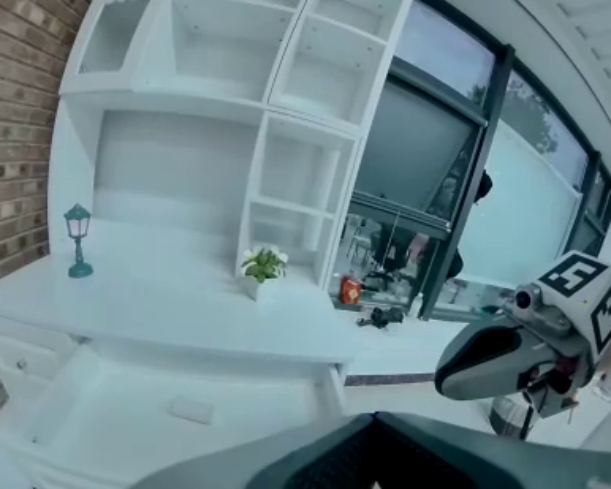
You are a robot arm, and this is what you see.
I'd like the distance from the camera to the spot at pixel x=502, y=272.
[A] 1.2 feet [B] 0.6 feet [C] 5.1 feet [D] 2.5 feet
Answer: C
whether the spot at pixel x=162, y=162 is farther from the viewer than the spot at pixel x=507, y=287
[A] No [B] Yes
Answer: A
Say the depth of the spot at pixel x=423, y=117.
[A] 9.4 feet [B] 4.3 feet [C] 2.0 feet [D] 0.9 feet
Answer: B
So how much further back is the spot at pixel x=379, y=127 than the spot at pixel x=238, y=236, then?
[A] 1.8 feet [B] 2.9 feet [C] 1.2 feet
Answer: C
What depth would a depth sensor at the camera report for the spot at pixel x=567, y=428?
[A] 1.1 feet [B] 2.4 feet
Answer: B
